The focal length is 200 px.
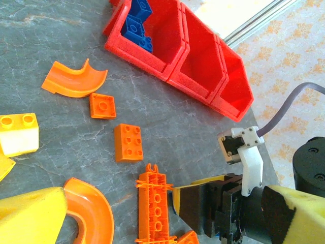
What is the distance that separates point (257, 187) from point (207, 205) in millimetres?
60

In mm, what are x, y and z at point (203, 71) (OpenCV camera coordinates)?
(100, -115, 456)

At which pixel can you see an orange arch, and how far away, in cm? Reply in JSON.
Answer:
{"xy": [89, 211], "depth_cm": 20.3}

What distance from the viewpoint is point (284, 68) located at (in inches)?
26.13

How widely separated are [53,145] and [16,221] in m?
0.164

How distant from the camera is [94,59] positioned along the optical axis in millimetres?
301

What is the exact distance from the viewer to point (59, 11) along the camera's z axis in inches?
11.53

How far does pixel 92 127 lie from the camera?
0.840ft

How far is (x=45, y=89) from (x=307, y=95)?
69.6 centimetres

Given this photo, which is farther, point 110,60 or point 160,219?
point 110,60

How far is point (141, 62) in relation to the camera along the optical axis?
0.321m

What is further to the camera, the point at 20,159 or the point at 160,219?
the point at 160,219

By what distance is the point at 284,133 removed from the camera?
2.107ft

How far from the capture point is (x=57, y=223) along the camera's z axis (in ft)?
0.295

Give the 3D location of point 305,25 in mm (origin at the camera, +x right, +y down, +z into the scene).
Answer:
(464, -308, 631)

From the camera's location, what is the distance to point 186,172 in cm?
34.2

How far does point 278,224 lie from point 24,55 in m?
0.284

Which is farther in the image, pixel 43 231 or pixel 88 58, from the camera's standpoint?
pixel 88 58
